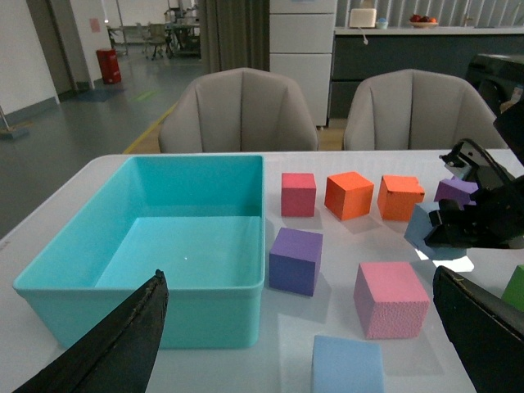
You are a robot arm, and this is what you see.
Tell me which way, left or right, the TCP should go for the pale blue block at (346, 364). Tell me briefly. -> Should be right.
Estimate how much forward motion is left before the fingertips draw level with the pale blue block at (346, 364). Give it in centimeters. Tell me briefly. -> It's 9.0 cm.
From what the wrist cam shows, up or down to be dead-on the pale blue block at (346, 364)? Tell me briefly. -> Should be down.
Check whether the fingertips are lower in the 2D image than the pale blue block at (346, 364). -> No.
